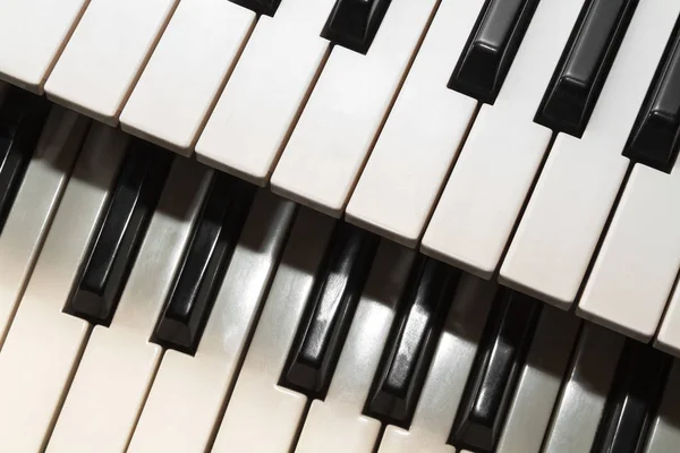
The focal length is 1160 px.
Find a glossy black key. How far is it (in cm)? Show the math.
Pixel: (121, 232)
Opposite edges: (87, 318), (153, 146)
Size in pixels = sqrt((153 - 87)**2 + (318 - 146)**2) = 184 px
Actual size ~ 5.6 cm
Depth = focal length * actual size / size in pixels = 1160 * 5.6 / 184 = 35.3 cm
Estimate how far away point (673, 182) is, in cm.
32.0
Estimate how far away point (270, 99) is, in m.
0.33
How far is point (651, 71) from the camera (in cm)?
32.7
